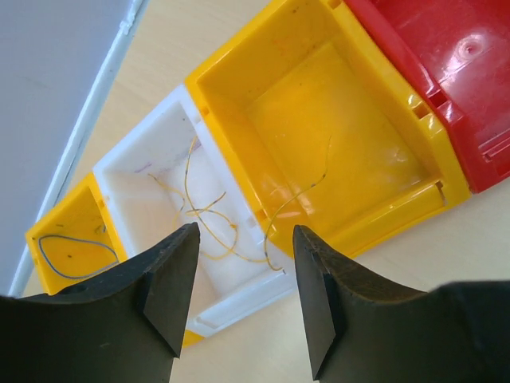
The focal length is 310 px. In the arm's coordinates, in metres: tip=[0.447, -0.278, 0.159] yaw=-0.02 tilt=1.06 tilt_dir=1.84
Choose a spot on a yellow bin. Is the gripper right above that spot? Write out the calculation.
Yellow bin: pixel (324, 136)
Where the gripper would land: (320, 228)
Gap right in the image: about 0.007 m
Gap up in the image: about 0.079 m
Image right, in the arm's axes = (cos(yaw), sin(yaw)) = (cos(-0.02), sin(-0.02)) = (1.000, -0.020)
Image up, in the arm's axes = (-sin(yaw), cos(yaw)) = (0.020, 1.000)
Move = gap right * image right + gap up * image up = 0.007 * (1.000, -0.020) + 0.079 * (0.020, 1.000) = (0.009, 0.079) m
Goal = tip + move = (0.447, -0.278) + (0.009, 0.079) = (0.456, -0.199) m
Distance to move = sqrt(0.009^2 + 0.079^2) = 0.080 m
Lined up (within 0.02 m)? 0.080 >= 0.02, so no
